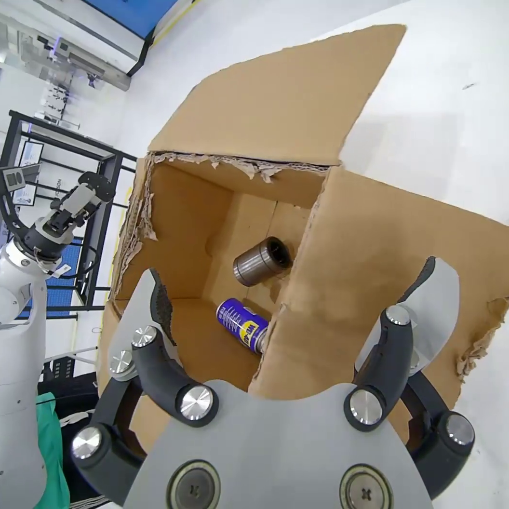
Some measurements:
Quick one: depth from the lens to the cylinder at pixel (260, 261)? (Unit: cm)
approximately 31.5 cm
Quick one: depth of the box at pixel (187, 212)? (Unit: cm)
approximately 38.2 cm
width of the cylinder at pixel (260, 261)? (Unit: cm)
approximately 4.9 cm
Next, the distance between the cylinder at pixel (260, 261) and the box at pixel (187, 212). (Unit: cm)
approximately 16.3 cm
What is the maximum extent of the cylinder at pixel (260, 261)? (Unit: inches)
approximately 3.4 in
